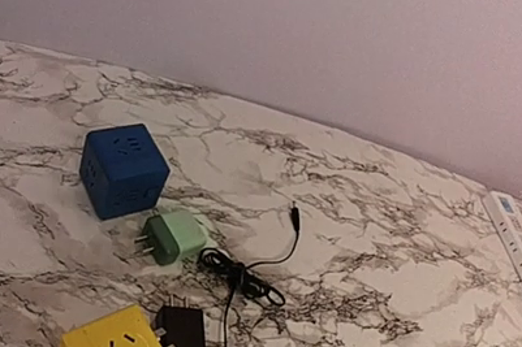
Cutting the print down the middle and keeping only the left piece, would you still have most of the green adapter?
yes
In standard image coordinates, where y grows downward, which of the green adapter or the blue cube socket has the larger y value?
the green adapter
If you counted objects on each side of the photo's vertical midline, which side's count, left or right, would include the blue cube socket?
left
